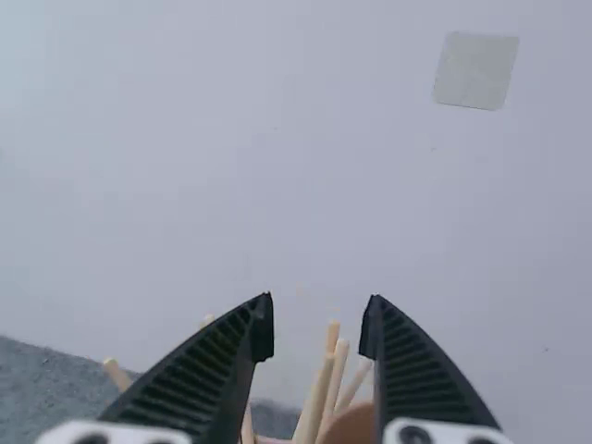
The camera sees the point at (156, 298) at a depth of 46.9 cm.
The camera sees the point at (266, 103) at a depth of 38.6 cm.
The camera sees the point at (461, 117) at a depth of 34.4 cm.
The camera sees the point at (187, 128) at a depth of 40.7 cm.
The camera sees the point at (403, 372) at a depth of 9.0 cm.
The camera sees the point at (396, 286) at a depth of 38.7 cm.
